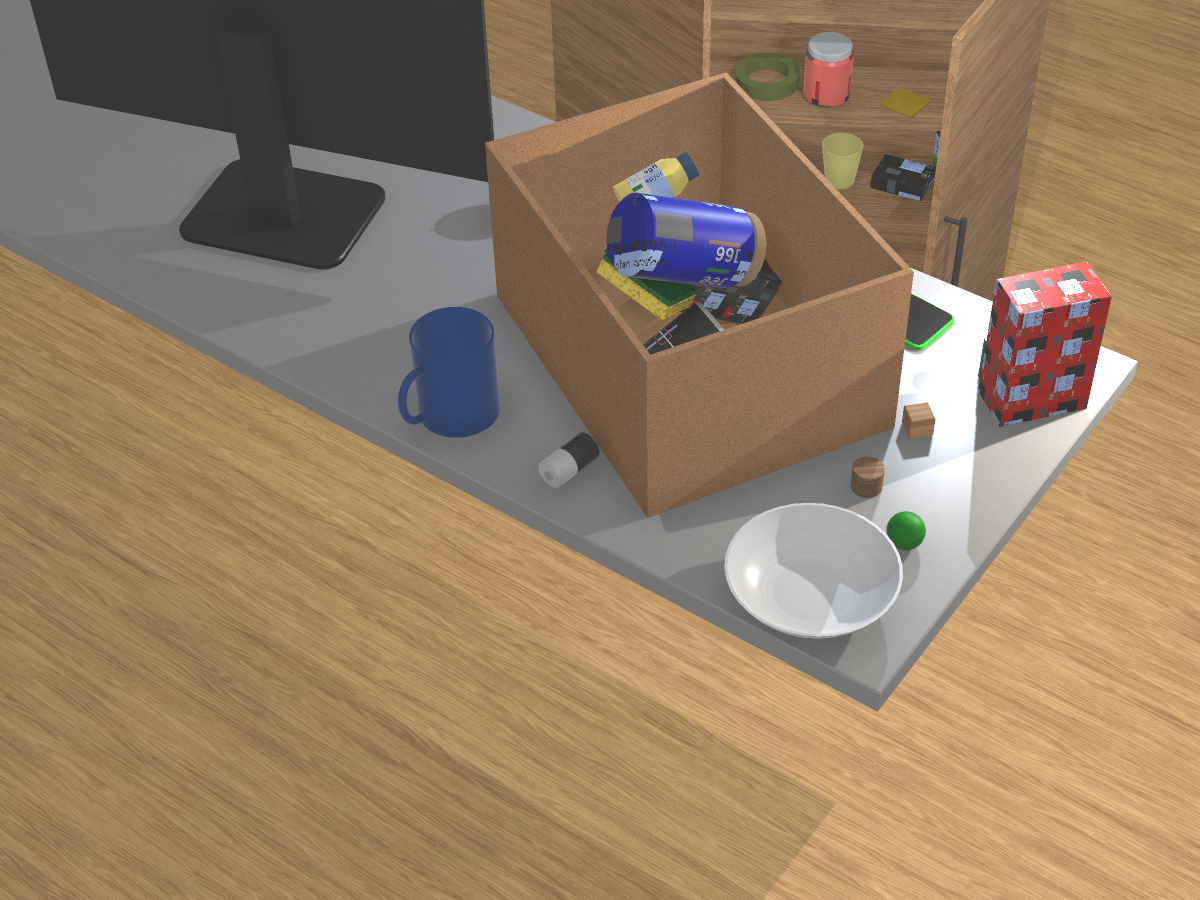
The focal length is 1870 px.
[request] Tell me how far into the scene the cylinder seen at (867, 477) sits, measured from the camera. [metres] Return JSON.
[reply] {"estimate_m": 1.95}
[request] Width of the box seen at (1043, 343) greater than 0.2 metres? Return JSON.
[reply] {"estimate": false}
[request] Can u tell how long the box seen at (1043, 343) is
[metres] Return JSON.
[reply] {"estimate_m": 0.17}
